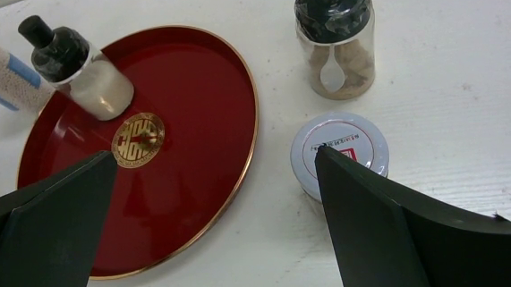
(1) Is the white printed lid at pixel (344, 130) left or right of the robot hand?
Solution: Right
(2) lateral offset of the blue label at pixel (23, 71) from the gripper fingers? Use centimeters.
Solution: Left by 25.0 centimeters
(3) How far away along the pointing direction is the blue label at pixel (23, 71) from the gripper fingertips? Use centimeters.
Solution: About 24.4 centimeters
(4) How far must the jaws travel forward to reach the level of the white printed lid at pixel (344, 130)? Use centimeters.
Solution: About 5.7 centimeters
